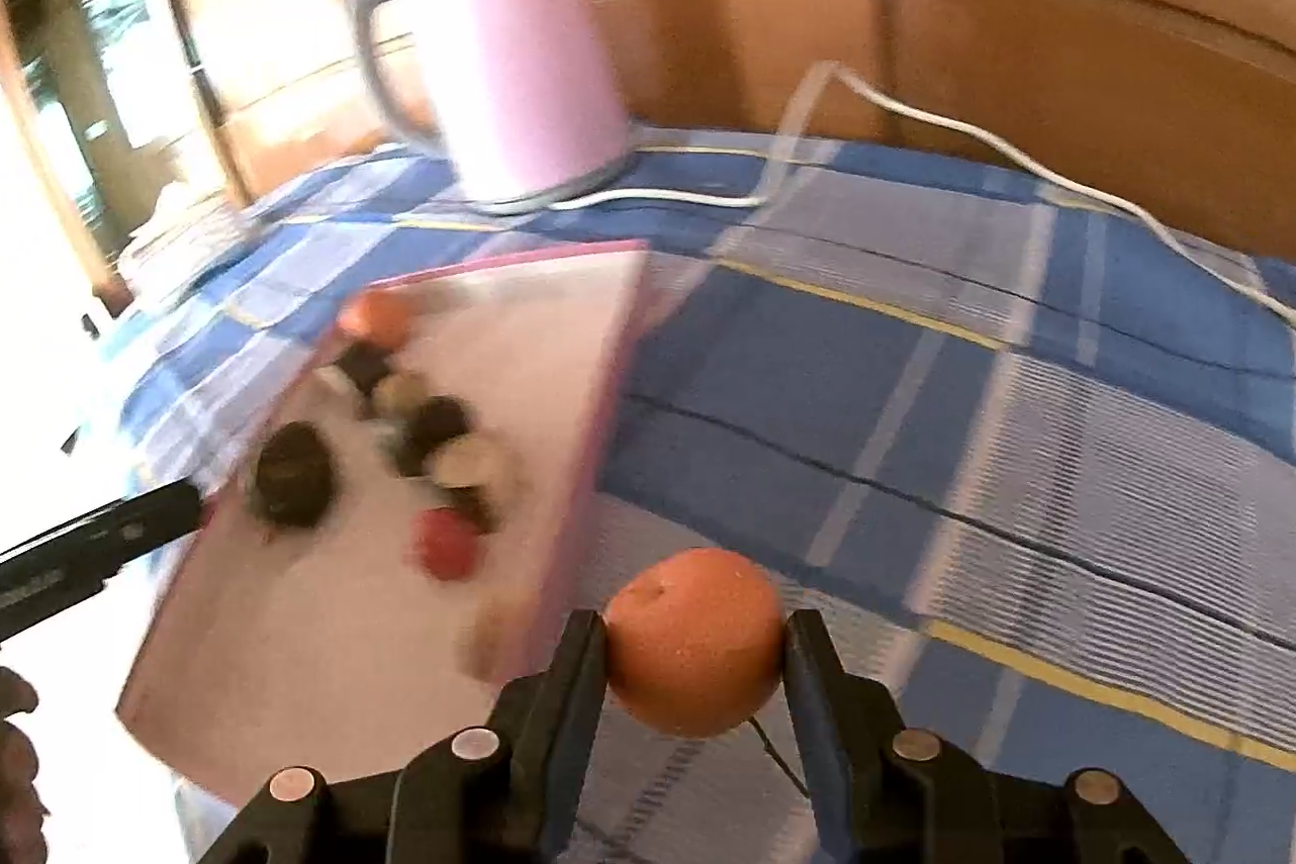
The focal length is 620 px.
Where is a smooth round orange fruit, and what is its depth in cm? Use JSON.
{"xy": [692, 632], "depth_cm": 11.3}
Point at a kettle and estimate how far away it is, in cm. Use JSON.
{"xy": [518, 76], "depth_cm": 37.6}
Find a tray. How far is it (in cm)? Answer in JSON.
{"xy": [315, 650], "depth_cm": 20.6}
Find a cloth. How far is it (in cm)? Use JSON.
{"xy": [1062, 490], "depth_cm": 21.7}
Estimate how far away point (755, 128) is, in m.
0.510
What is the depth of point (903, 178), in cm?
39.8
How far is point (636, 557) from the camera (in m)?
0.223
